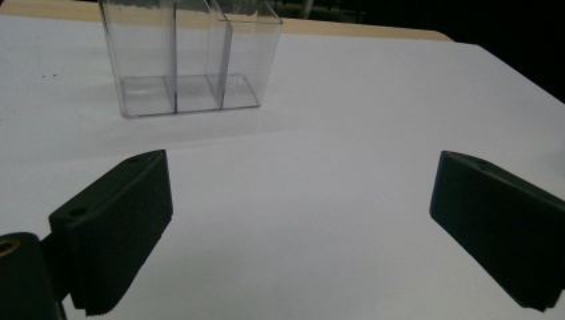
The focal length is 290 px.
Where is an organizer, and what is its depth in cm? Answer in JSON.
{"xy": [193, 47], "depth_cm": 21.7}
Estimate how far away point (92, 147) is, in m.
0.21
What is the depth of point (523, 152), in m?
0.36
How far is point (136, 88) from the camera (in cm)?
22.5
